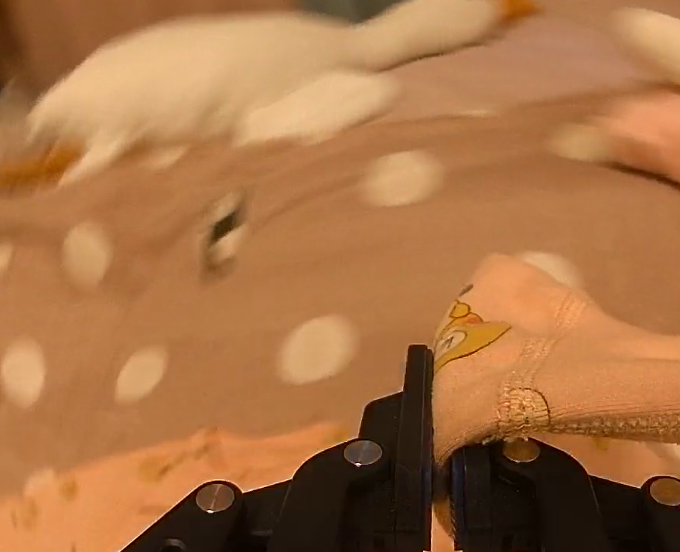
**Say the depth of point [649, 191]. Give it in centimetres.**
36.3

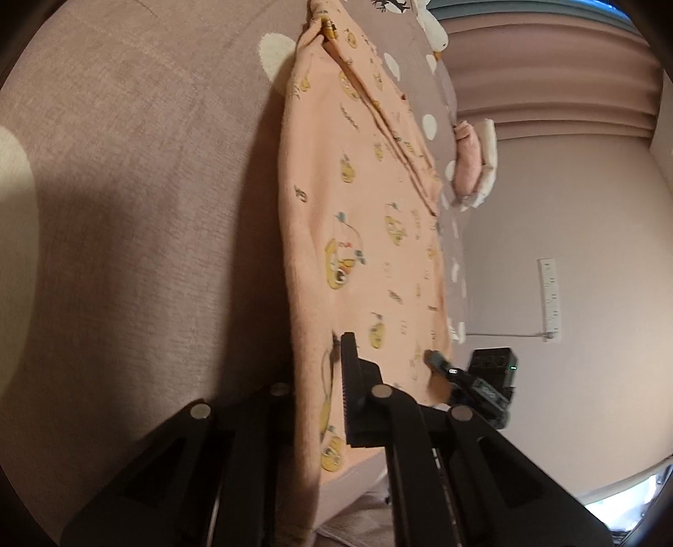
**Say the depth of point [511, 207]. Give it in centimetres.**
120.3

